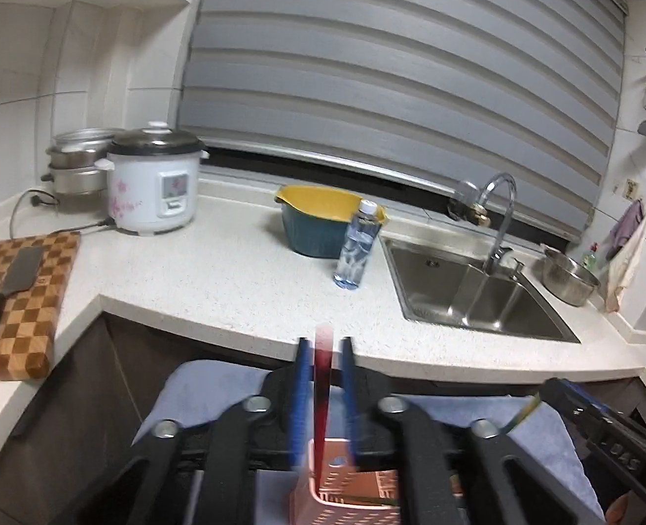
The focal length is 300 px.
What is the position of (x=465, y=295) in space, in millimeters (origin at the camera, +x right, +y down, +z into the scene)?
(486, 112, 951)

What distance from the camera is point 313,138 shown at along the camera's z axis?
888 millimetres

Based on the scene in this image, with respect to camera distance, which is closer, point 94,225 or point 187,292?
point 187,292

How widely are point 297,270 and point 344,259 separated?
10.8 cm

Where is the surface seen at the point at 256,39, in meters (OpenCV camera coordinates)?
(-0.206, -0.690, 0.739)

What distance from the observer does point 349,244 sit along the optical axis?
0.584 meters

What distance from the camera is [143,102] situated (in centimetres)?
78.7

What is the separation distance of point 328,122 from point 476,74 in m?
0.523

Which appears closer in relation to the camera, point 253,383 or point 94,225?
point 253,383

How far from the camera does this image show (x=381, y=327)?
52.0 centimetres

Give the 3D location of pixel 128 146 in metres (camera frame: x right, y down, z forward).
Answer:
(-0.416, -0.249, 0.518)

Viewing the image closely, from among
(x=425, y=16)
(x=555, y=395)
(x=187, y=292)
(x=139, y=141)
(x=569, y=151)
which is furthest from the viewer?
(x=569, y=151)

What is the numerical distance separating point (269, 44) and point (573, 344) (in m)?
1.222

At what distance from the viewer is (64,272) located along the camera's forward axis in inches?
15.73

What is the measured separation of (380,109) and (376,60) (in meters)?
0.161

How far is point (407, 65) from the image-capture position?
76.3 centimetres

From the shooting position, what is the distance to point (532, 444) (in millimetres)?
352

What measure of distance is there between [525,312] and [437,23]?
98.0 centimetres

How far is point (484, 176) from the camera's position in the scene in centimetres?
91.2

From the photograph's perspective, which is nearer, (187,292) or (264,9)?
(187,292)

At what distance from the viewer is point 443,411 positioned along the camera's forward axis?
421 millimetres

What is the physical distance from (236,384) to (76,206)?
2.304 feet

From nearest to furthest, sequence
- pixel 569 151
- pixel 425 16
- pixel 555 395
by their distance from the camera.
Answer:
1. pixel 555 395
2. pixel 425 16
3. pixel 569 151
